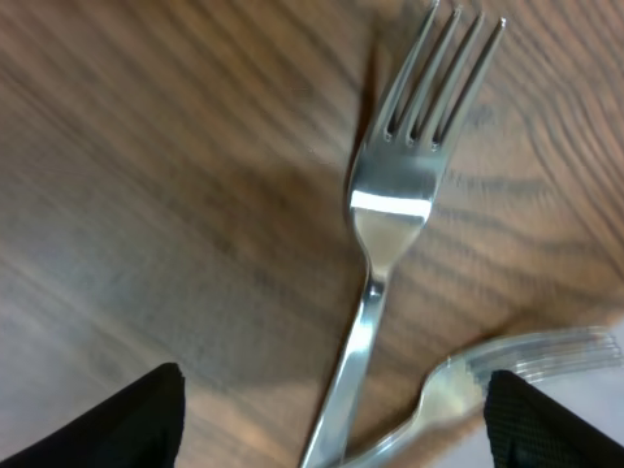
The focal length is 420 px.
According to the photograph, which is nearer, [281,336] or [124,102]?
[124,102]

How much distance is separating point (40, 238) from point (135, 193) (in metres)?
0.029

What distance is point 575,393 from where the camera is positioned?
155mm

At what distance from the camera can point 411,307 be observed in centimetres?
13.7

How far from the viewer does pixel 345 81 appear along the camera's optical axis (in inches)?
4.48

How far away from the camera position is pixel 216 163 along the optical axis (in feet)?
0.385

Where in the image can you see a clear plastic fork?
[532, 358]

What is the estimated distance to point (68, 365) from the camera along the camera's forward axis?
5.18 inches

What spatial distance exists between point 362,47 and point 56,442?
106 mm

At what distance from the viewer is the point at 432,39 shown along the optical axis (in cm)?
11.3

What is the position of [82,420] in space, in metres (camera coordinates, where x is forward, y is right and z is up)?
(0.069, -0.036, -0.030)

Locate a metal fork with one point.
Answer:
[390, 209]

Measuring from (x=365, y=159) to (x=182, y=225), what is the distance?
0.181 ft

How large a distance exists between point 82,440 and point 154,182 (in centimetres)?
7.0

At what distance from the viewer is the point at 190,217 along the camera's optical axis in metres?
0.121

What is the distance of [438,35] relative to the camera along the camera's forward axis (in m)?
0.112

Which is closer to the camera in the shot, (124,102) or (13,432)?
(124,102)

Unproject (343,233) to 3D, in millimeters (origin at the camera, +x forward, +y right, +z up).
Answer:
(127, 10, 0)

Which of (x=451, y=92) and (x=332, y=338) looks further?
(x=332, y=338)
